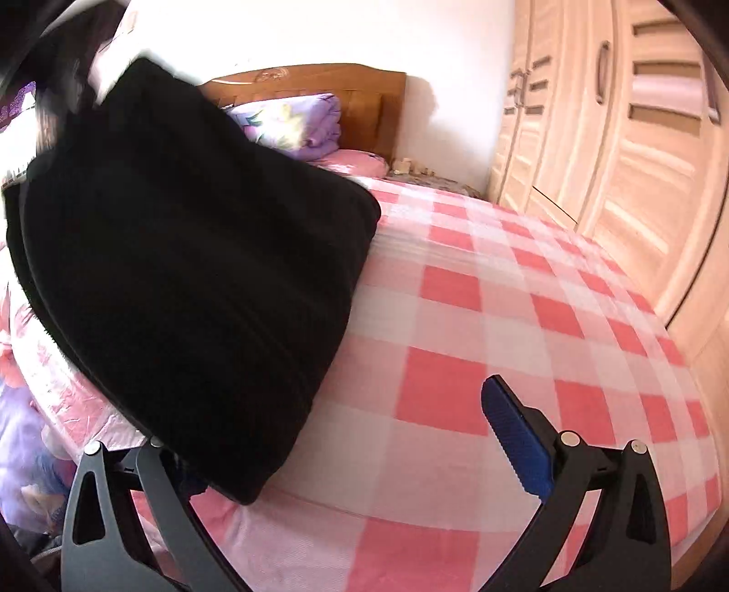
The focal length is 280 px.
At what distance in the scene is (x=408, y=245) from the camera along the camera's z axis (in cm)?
30.8

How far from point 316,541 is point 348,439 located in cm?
5.8

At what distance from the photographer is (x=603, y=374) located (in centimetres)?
17.6

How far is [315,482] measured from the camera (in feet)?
0.373

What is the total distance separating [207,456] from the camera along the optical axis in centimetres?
7.2

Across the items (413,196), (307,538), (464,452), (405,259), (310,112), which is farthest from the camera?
(310,112)

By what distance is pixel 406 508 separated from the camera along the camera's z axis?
0.349ft

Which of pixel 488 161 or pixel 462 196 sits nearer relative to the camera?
pixel 462 196

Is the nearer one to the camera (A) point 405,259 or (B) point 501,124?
(A) point 405,259

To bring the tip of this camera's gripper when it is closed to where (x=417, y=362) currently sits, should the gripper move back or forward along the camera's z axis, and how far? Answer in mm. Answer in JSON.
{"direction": "forward", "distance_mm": 50}

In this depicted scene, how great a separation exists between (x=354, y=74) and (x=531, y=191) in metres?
1.272

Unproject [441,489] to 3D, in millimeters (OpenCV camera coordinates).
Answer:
(37, 93, 114)

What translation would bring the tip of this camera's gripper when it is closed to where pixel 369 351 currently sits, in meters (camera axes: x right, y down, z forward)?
(0.001, -0.005, 0.055)

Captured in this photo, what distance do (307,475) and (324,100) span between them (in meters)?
1.517

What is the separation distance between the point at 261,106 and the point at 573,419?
1545 mm

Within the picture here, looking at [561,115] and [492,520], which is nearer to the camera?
[492,520]

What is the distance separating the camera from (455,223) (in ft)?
1.258

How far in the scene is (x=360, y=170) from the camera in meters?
1.194

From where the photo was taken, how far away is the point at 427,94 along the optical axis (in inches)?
54.04

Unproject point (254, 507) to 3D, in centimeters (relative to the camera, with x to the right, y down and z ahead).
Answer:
(-5.3, 9.6, 9.8)

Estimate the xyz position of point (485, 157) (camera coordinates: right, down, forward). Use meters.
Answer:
(0.764, -0.933, 1.524)

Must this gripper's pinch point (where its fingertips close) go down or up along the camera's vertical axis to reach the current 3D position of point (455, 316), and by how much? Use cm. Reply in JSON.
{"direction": "up", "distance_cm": 2.5}

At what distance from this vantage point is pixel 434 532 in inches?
3.79

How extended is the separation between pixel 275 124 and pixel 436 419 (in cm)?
133.3

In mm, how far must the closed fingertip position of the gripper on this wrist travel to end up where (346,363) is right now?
47

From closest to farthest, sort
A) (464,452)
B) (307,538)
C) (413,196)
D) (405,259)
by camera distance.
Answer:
1. (307,538)
2. (464,452)
3. (405,259)
4. (413,196)

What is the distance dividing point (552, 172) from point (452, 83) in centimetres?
108.2
